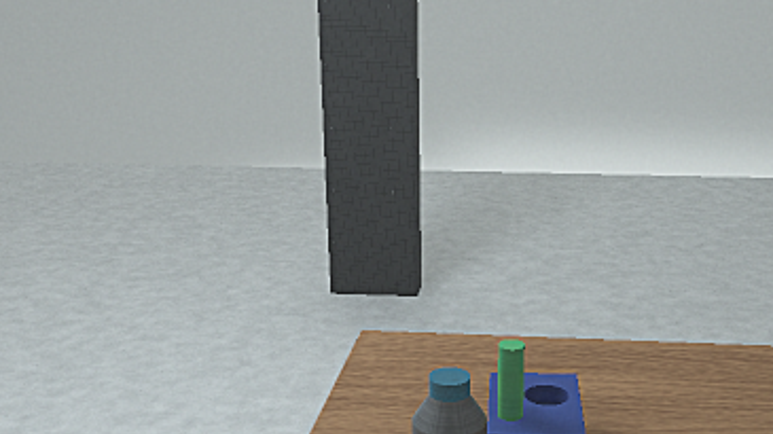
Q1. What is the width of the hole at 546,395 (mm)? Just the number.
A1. 37

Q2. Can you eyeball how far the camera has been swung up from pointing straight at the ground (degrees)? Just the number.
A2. 74

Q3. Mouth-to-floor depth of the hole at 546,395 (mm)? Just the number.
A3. 16

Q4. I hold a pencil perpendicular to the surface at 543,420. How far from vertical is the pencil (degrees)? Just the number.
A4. 0

